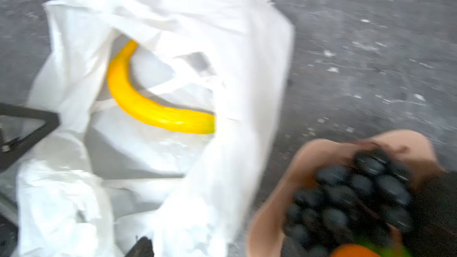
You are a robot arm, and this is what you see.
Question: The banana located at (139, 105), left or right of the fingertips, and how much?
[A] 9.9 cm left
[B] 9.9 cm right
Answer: [A] 9.9 cm left

